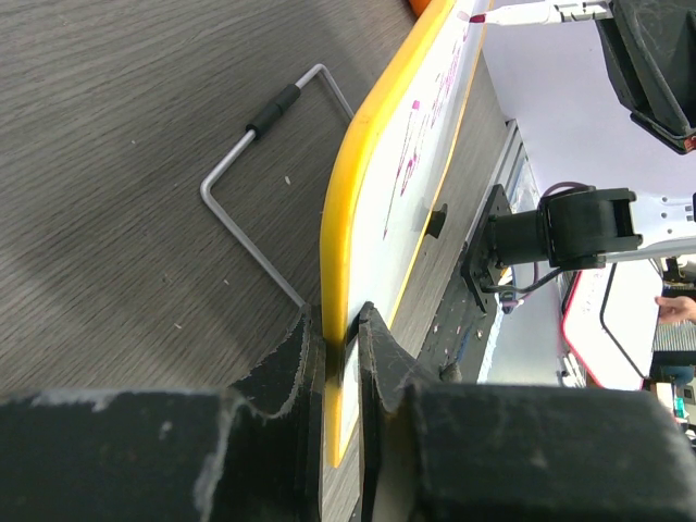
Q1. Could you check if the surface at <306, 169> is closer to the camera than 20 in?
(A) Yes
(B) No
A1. (A) Yes

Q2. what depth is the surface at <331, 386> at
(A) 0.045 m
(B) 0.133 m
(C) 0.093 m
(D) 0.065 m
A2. (B) 0.133 m

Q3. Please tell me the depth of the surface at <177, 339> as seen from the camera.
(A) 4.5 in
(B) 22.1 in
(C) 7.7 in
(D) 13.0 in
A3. (C) 7.7 in

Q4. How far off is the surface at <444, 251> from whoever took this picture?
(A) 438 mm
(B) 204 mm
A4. (A) 438 mm

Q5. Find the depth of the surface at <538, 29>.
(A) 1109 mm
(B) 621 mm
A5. (B) 621 mm

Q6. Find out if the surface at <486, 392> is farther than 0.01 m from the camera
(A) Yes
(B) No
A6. (A) Yes

